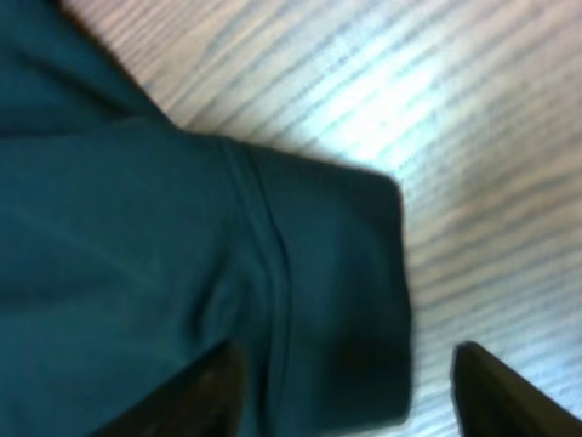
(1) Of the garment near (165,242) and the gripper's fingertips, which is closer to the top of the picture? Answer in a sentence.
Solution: The garment near (165,242) is nearer the top of the picture than the gripper's fingertips.
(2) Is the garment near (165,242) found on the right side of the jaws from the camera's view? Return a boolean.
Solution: False
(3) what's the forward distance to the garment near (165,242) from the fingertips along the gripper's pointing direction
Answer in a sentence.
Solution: Measured along the approach axis, the fingertips are short of the garment near (165,242) by 9.0 centimetres.
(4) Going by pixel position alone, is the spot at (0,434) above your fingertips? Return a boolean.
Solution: False.
